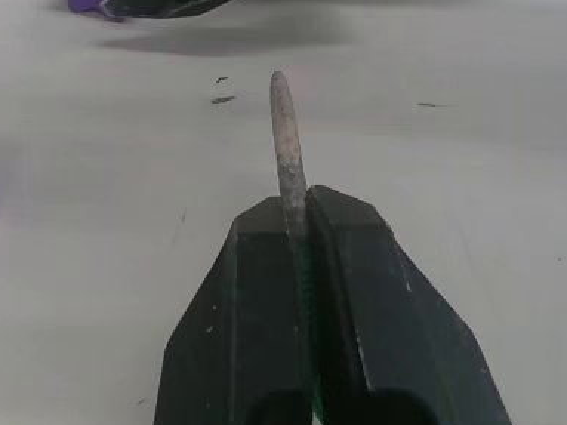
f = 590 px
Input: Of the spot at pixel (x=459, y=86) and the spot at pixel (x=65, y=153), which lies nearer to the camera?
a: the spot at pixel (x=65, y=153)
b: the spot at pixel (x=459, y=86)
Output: a
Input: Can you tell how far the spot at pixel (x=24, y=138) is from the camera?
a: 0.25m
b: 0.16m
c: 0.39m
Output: b
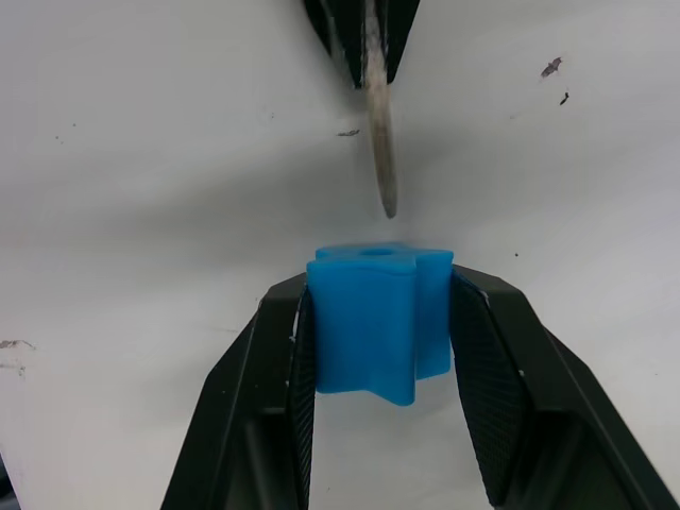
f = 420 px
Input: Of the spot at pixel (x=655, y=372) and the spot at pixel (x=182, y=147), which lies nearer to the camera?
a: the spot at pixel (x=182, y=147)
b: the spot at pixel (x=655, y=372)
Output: a
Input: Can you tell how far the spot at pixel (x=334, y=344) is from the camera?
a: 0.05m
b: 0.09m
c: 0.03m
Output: b
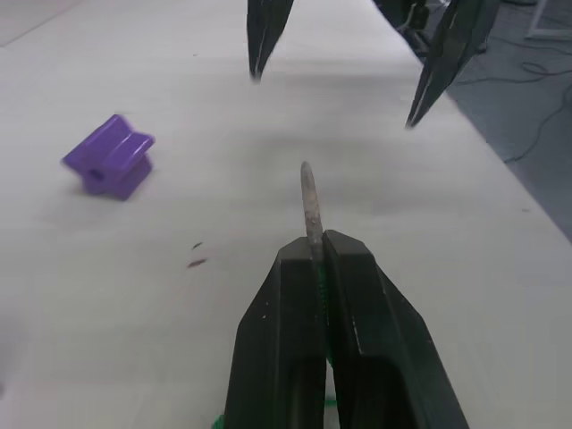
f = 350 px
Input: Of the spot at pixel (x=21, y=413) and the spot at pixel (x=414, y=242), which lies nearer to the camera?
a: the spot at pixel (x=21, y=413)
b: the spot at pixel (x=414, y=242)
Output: a
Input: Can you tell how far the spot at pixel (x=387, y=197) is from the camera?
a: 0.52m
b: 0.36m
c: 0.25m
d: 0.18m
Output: d
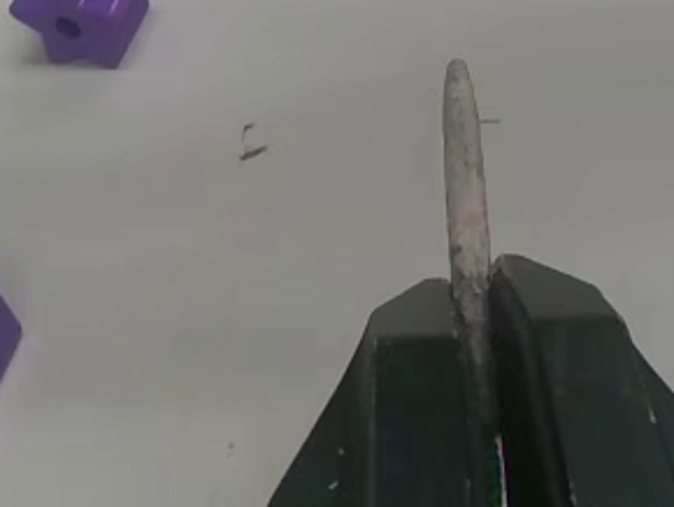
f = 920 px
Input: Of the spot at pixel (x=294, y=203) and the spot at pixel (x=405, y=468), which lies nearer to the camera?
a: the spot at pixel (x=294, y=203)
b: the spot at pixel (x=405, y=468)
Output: b
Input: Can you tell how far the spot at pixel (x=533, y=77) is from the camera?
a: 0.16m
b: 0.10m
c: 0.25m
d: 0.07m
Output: c
